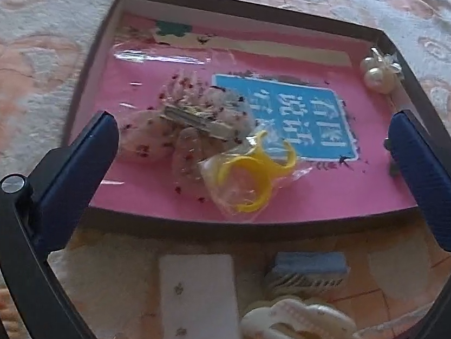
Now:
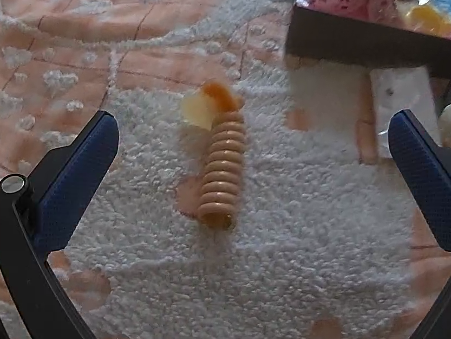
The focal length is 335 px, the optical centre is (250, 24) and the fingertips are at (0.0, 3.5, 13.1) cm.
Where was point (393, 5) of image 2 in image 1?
[201, 163]
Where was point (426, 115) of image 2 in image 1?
[222, 325]
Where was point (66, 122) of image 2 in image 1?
out of view
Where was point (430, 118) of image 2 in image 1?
[228, 326]
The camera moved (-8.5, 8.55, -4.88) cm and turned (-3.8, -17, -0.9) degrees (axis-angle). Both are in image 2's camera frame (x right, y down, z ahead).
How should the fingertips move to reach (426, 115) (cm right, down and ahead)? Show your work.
Same point in image 1: (222, 325)
Lens distortion: too large to triangulate
Depth by eye: about 17.7 cm
Right of the camera: about 10.6 cm
Down from the camera: about 5.5 cm
From the fingertips = (right, down, depth) - fingertips = (10.6, 5.5, 17.7) - (0.0, 3.5, 13.1) = (10.6, 2.0, 4.6) cm
Between the fingers? no
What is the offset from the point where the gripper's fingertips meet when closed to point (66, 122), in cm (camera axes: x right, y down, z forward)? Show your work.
Same point in image 1: out of view, so can't triangulate
Depth by eye: about 16.4 cm
Right of the camera: about -10.5 cm
Down from the camera: about 5.6 cm
From the fingertips = (right, down, depth) - fingertips = (-10.5, 5.6, 16.4) - (0.0, 3.5, 13.1) = (-10.5, 2.1, 3.3) cm
Between the fingers? no
